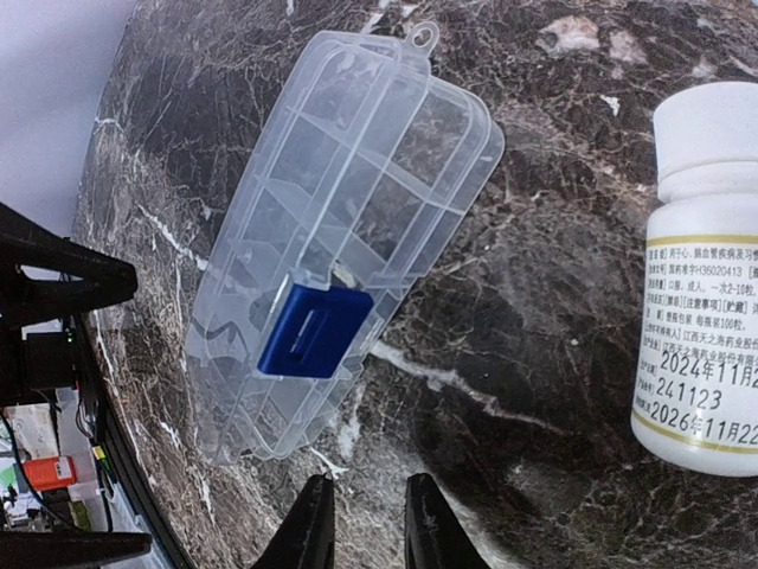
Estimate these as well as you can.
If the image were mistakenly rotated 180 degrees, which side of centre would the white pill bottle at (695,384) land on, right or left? left
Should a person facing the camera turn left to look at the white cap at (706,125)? yes
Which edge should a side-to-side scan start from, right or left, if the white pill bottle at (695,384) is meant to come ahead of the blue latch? right
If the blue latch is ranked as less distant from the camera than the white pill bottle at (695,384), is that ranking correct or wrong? wrong
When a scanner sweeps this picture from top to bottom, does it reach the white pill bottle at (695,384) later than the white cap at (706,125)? yes
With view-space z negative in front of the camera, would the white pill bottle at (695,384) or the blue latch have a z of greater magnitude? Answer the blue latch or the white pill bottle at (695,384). the blue latch
